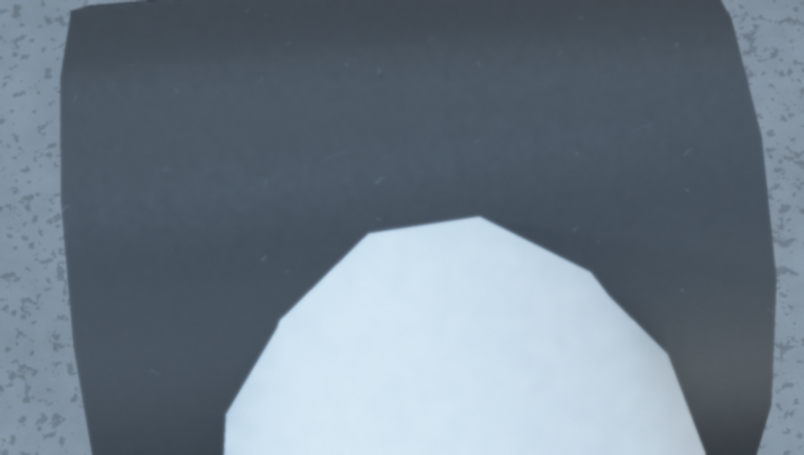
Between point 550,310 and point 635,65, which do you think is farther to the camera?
point 635,65

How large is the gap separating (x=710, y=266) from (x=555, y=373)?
1.56 inches

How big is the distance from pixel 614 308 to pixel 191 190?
73mm

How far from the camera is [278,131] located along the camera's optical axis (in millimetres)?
255

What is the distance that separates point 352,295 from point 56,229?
59.2cm

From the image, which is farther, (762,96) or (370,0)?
(762,96)

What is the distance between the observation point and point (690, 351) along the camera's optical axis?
25.9cm

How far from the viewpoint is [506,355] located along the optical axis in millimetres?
231

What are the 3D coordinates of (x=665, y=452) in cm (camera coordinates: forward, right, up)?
(23.1, 4.0, -3.4)

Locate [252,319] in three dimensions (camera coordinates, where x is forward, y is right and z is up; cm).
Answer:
(25.0, -2.5, -1.5)

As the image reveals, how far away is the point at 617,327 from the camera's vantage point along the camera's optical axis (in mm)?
247

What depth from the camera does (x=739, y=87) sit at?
26.0 centimetres

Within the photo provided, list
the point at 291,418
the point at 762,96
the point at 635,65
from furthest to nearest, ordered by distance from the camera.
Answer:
the point at 762,96 → the point at 635,65 → the point at 291,418

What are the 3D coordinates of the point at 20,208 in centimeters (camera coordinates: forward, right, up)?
(81.6, -20.6, 1.1)

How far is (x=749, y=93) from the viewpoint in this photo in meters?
0.259

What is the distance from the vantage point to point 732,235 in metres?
0.255

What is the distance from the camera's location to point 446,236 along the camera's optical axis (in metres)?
0.250

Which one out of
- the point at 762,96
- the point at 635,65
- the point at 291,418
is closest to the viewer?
the point at 291,418

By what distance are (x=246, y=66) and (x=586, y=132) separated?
60 mm

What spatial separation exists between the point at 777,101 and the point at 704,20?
605mm

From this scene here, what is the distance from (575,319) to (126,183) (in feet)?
0.253

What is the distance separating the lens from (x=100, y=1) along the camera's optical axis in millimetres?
881

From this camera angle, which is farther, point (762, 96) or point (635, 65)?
point (762, 96)
